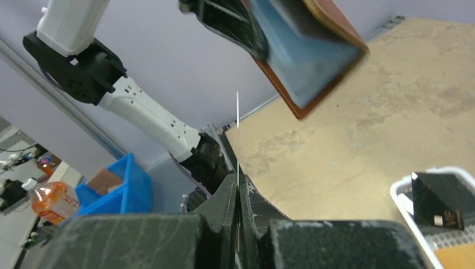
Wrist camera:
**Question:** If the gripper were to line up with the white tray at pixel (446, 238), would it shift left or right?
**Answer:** right

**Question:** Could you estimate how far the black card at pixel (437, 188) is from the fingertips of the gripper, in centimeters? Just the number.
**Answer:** 36

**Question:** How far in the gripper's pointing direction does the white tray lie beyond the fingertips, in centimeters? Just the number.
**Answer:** 4

